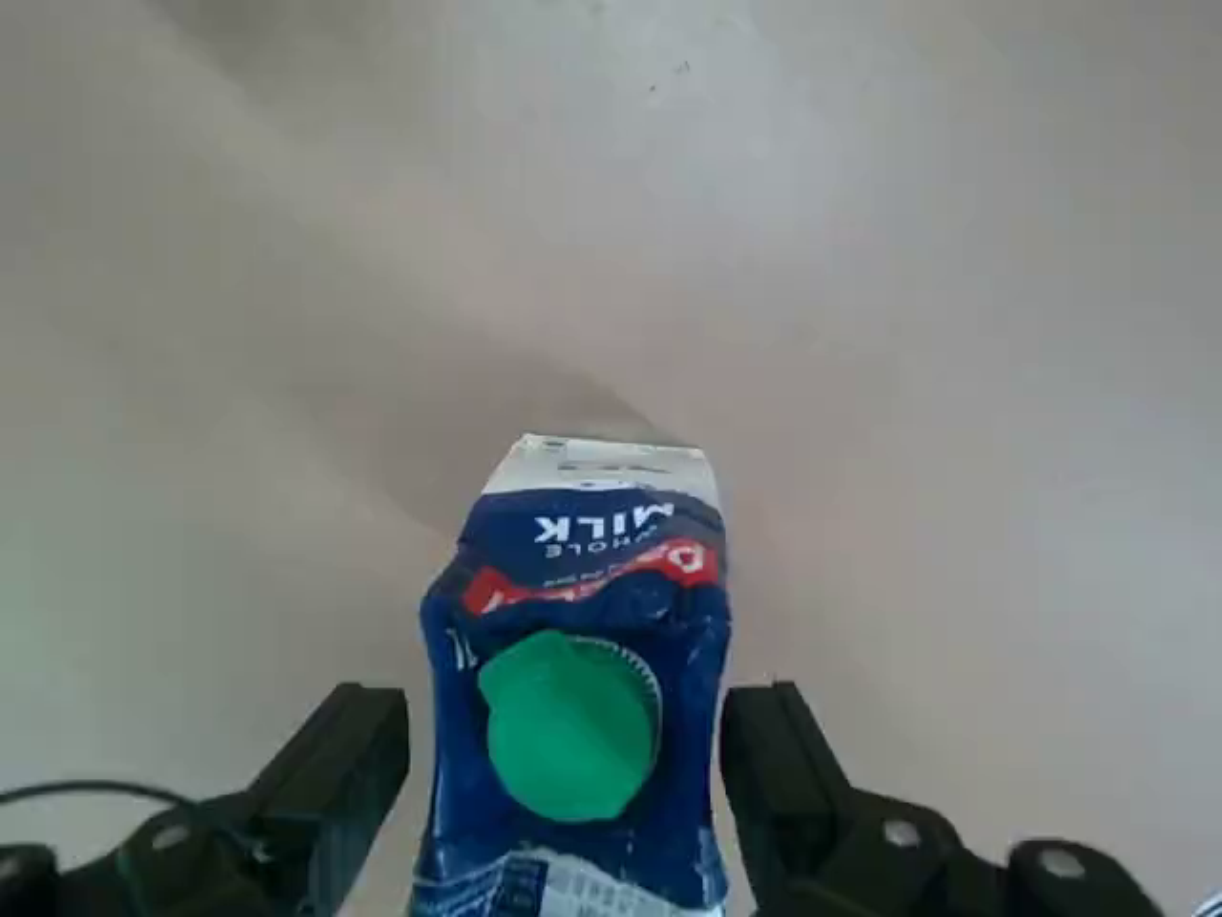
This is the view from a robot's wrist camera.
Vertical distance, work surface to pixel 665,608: 7.0 inches
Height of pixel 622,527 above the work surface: 5.2 inches
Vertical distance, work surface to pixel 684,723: 7.3 inches
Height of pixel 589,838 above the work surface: 7.5 inches
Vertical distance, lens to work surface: 12.1 inches
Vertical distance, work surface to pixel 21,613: 0.0 inches
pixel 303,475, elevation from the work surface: 0.0 inches
